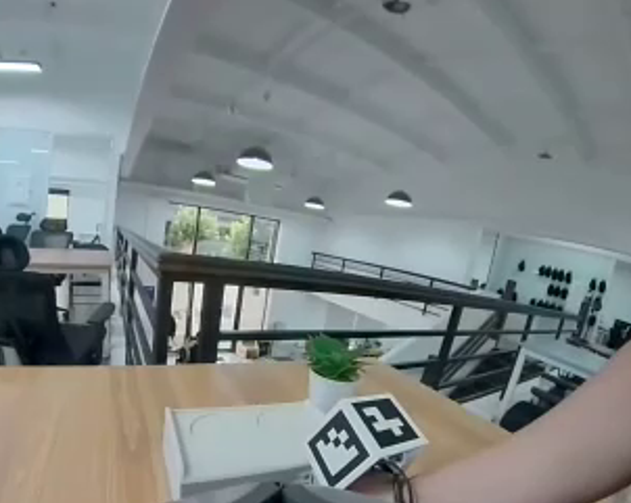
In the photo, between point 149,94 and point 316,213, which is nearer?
point 149,94

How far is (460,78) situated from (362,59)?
3.951 ft

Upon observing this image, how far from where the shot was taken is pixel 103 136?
4.079 m

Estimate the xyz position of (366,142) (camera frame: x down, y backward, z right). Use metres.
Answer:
(-1.980, -5.841, 0.927)

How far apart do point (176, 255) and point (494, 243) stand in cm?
635.0

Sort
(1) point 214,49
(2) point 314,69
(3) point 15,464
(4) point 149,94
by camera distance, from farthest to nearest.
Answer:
(2) point 314,69, (1) point 214,49, (4) point 149,94, (3) point 15,464

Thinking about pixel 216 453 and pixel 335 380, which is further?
pixel 335 380

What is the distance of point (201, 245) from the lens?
6180 millimetres

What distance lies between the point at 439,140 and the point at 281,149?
2.912 m

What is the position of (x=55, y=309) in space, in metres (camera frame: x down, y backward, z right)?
(0.169, -0.949, -0.974)

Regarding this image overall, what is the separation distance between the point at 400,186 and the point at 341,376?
6.433m

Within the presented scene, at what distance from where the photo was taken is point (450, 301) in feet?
5.387

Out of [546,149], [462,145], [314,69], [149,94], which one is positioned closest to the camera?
[149,94]

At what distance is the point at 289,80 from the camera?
428.6 cm

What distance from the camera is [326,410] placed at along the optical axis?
22.97 inches

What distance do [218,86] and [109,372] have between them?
480.9 centimetres

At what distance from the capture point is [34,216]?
3.417 meters

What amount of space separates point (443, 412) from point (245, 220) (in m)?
6.188

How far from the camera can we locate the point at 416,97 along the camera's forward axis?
4.380m

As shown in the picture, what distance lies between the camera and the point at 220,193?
21.543ft

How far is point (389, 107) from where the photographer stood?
4740 mm

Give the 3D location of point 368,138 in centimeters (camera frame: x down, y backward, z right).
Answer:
(-200.0, -567.4, 93.8)

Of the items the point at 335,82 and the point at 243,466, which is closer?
the point at 243,466
